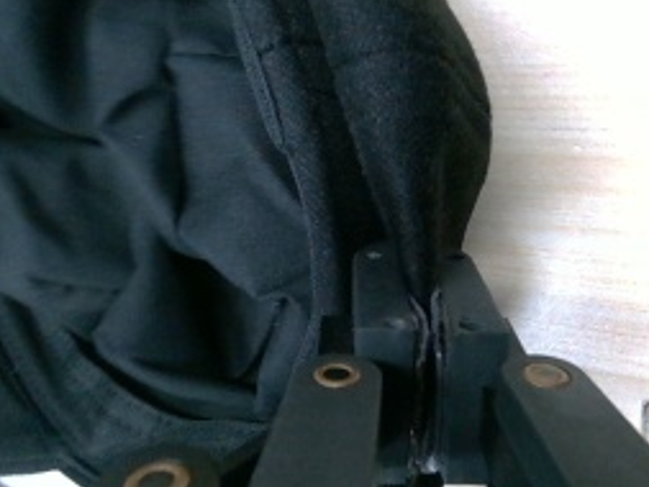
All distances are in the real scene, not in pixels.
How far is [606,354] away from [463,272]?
9.2cm

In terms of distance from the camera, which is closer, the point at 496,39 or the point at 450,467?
the point at 450,467

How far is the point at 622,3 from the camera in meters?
0.143

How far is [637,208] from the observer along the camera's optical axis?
0.152 m

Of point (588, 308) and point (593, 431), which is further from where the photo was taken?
point (588, 308)

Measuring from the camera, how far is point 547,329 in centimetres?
17.1

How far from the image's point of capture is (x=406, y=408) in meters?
0.082

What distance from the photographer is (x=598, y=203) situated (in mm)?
156

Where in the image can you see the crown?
(98,160)

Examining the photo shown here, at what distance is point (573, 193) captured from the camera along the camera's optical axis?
0.159m

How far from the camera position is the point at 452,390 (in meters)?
0.079

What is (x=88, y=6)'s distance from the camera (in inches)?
7.40

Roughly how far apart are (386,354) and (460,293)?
19mm

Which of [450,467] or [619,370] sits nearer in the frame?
[450,467]

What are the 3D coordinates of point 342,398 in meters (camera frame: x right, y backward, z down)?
(0.002, -0.069, 0.019)

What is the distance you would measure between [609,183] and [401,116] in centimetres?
8.5

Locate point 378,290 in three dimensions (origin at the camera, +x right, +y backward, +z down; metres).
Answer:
(0.009, -0.091, 0.008)
